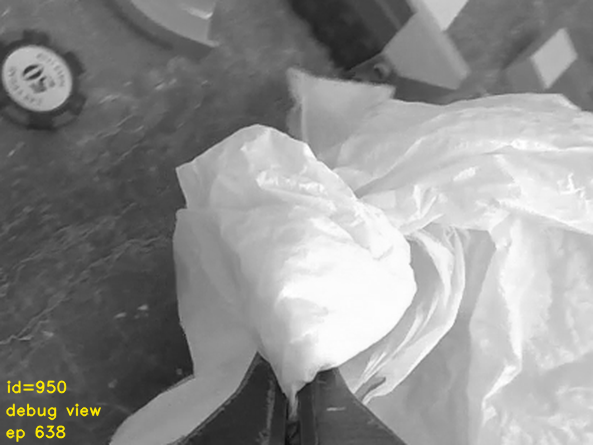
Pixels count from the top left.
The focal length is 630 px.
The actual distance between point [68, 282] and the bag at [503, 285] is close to 17.4 centimeters.
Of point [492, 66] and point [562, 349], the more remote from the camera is point [492, 66].
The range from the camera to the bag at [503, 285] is 16.3 centimeters.
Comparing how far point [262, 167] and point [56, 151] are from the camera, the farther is point [56, 151].
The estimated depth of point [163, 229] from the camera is 28.0 centimeters.
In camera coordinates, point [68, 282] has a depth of 25.4 centimeters.
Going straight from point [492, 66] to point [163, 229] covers 26.8 centimeters.
